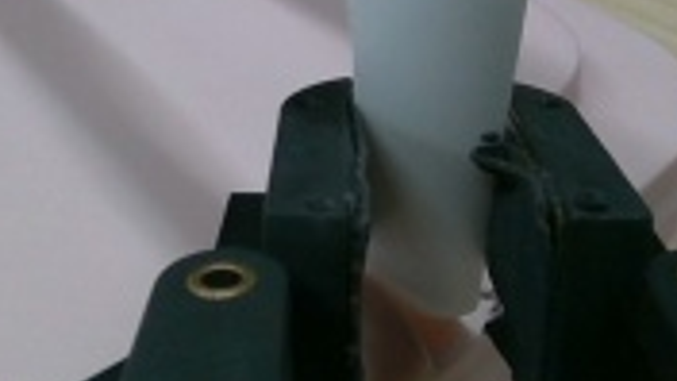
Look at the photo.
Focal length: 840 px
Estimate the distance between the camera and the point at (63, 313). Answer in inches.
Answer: Roughly 4.1 in from the viewpoint.
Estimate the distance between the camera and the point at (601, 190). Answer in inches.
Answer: Roughly 3.1 in from the viewpoint.
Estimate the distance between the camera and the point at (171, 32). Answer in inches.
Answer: Roughly 6.5 in from the viewpoint.
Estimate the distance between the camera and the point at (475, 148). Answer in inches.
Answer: Roughly 3.7 in from the viewpoint.
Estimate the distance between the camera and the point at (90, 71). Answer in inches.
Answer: Roughly 6.2 in from the viewpoint.
